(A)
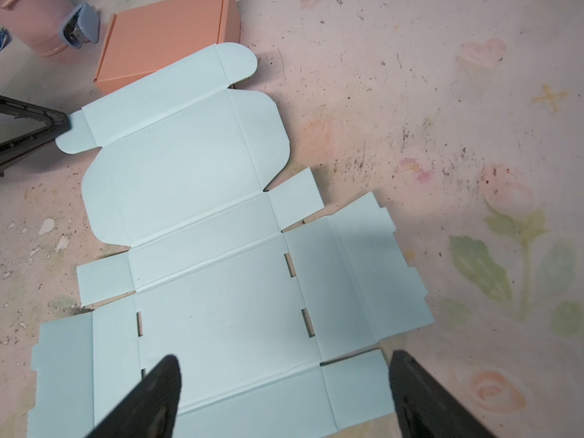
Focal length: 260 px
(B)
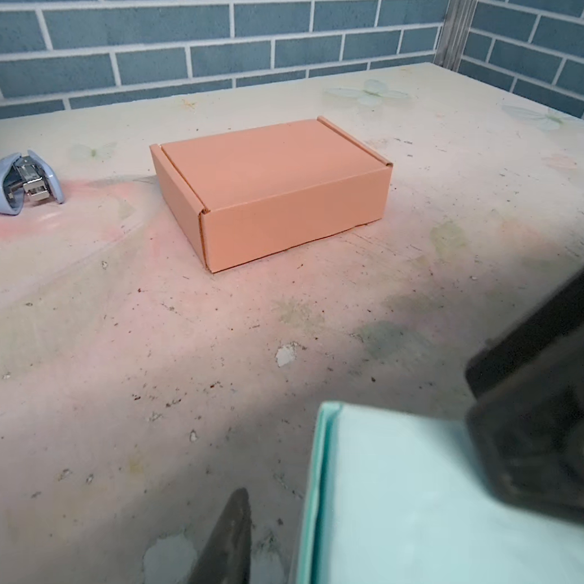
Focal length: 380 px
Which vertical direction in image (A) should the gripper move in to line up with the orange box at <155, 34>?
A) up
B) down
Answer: A
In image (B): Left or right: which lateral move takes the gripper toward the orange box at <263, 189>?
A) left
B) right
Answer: A
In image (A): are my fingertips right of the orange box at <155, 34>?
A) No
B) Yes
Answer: B
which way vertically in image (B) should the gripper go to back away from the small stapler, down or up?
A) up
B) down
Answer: B
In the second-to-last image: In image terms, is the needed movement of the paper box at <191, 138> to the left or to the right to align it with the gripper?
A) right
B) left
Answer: A
